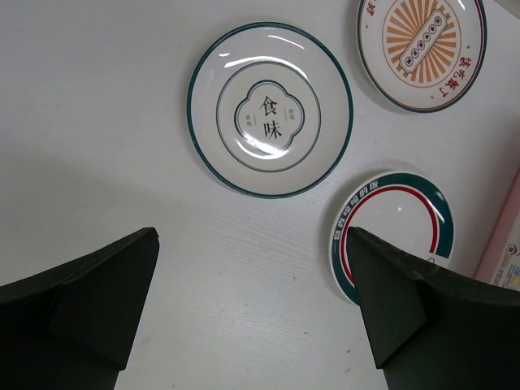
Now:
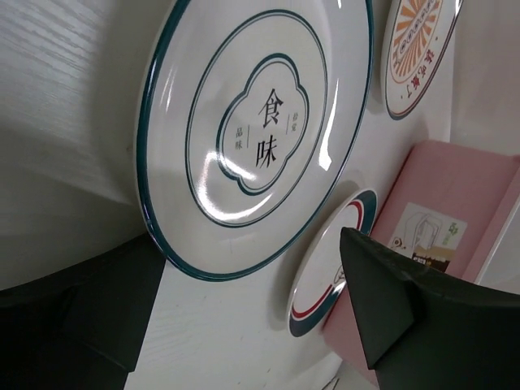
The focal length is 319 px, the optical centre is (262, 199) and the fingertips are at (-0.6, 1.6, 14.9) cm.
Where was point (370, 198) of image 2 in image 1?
[429, 187]
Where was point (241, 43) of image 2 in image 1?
[240, 78]
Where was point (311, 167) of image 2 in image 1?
[318, 145]
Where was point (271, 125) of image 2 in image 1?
[271, 115]
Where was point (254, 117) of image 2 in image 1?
[257, 110]
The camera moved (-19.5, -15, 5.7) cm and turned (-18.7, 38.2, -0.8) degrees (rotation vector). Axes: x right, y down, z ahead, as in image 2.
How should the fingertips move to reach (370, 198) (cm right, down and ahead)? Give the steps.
In image 1: (429, 187)
Lens distortion: small
With the camera's turn undone = (429, 187) rotated by (18.7, -38.2, 0.8) degrees = (205, 81)
Shift in x = 205 - 370 = -165 px
Pixels from centre = 205 - 262 = -57 px
Depth = (focal length * move right - pixels from centre * move ahead) / shift = (319 * (-19.5) - (-57) * 5.7) / (-165) = (-6220.5 - (-324.9)) / (-165) = -5895.6 / (-165) = 35.7 cm
Right of the camera = (x - centre x) * depth / focal length = (370 - 262) * 35.7 / 319 = 12.1 cm
Down from the camera = (y - centre y) * depth / focal length = (198 - 199) * 35.7 / 319 = -0.1 cm
Offset = (right, down, depth) - fingertips = (12.1, -0.1, 35.7) - (-0.6, 1.6, 14.9) = (12.7, -1.7, 20.8) cm
If I closed now, would that point be between the fingertips? no
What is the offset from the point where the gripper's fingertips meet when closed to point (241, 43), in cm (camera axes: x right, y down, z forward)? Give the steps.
In image 1: (240, 78)
Lens distortion: small
With the camera's turn undone = (240, 78) rotated by (18.7, -38.2, 0.8) degrees = (-74, -159)
Shift in x = -74 - 241 = -315 px
Pixels from centre = -74 - 262 = -336 px
Depth = (focal length * move right - pixels from centre * move ahead) / shift = (319 * (-19.5) - (-336) * 5.7) / (-315) = (-6220.5 - (-1915.2)) / (-315) = -4305.3 / (-315) = 13.7 cm
Right of the camera = (x - centre x) * depth / focal length = (241 - 262) * 13.7 / 319 = -0.9 cm
Down from the camera = (y - centre y) * depth / focal length = (43 - 199) * 13.7 / 319 = -6.7 cm
Offset = (right, down, depth) - fingertips = (-0.9, -6.7, 13.7) - (-0.6, 1.6, 14.9) = (-0.3, -8.3, -1.2) cm
If I closed now, would that point be between the fingertips? no
